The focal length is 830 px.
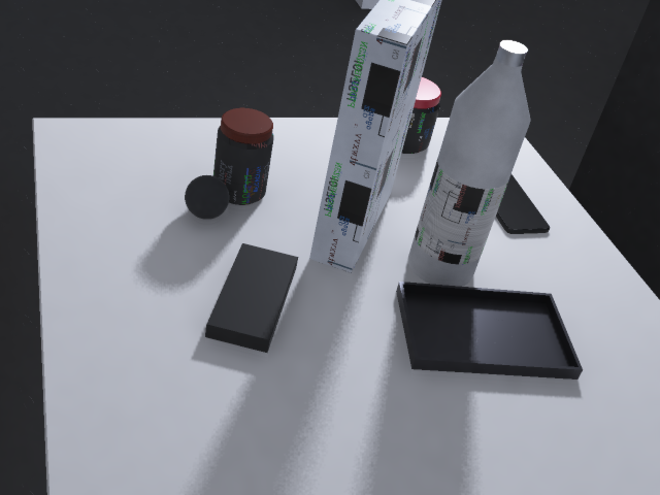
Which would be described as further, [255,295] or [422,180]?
[422,180]

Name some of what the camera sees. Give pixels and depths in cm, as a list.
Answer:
- box (371, 126): 90.8 cm
- jar (243, 154): 104.9 cm
- ball (206, 197): 103.2 cm
- tray (486, 331): 98.9 cm

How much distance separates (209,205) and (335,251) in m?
0.168

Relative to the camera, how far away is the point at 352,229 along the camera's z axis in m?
0.996

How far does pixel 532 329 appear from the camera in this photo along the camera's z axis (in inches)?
39.64

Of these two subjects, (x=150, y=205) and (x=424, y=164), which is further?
(x=424, y=164)

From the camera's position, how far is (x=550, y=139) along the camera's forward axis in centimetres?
275.2

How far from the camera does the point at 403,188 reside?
1.206 metres

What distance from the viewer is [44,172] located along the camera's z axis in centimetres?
108.9

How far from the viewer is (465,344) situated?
0.965m

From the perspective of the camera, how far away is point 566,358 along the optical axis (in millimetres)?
977

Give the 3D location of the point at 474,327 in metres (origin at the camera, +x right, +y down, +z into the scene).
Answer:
(0.174, 0.096, 0.992)

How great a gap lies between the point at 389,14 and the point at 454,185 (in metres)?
0.206

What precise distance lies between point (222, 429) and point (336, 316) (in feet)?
0.710

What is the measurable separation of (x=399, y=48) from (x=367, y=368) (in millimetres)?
345

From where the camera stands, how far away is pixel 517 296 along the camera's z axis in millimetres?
1039

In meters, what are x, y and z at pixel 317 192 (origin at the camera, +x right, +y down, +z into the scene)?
(-0.018, -0.077, 1.160)

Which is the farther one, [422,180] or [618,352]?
[422,180]
